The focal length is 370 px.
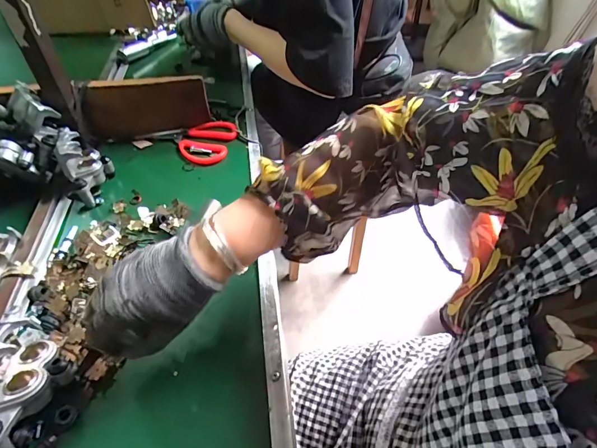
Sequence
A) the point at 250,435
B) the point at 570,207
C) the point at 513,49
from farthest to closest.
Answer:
the point at 513,49, the point at 250,435, the point at 570,207

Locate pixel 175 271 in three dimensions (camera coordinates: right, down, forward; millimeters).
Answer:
(-97, 38, 288)

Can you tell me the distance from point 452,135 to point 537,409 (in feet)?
0.570

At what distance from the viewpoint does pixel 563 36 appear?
1.514 metres

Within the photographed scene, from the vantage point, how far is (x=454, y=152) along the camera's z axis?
26.2 cm

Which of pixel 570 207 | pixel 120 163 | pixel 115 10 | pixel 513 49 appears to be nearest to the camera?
pixel 570 207

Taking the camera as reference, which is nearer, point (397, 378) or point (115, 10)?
point (397, 378)

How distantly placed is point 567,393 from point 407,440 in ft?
0.542

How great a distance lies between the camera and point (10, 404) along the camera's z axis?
0.301m

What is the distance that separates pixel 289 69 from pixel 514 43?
1792 mm

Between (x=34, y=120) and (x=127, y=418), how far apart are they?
0.420m

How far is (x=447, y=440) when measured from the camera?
0.763ft

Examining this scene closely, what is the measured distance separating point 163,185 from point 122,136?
144mm

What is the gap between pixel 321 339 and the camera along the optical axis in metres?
1.195

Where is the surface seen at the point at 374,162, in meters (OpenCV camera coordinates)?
(0.067, -0.055, 0.323)

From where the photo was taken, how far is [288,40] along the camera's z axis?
609 millimetres

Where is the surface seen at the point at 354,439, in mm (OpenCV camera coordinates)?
(59, 225, 382)

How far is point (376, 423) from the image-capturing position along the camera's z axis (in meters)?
0.352

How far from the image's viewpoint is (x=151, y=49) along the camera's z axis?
2.944 ft

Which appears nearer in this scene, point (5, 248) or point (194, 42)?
point (5, 248)

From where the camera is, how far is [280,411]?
33.4 centimetres

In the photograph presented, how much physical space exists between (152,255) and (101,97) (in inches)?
14.87

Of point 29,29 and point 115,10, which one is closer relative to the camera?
point 29,29
